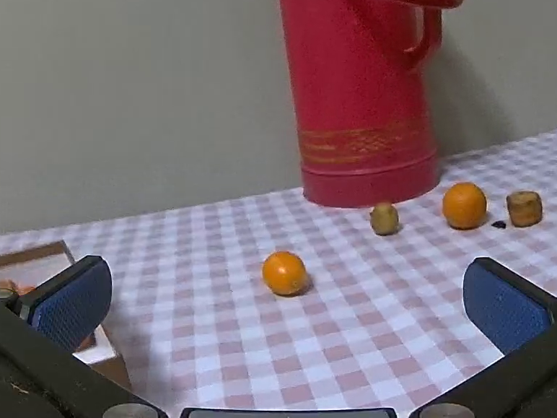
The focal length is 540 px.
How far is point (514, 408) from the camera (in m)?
0.063
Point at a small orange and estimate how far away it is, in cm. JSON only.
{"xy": [463, 204], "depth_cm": 42.9}
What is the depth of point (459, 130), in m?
0.710
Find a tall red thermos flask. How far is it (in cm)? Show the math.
Location: (359, 41)
Edges: (284, 38), (440, 17)
Apparent span = √((440 − 284)² + (38 − 17)²) = 157 px
True span ≈ 16.1 cm
Depth = focal length × true span / apparent span = 540 × 16.1 / 157 = 55.4 cm
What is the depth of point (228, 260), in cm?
45.2
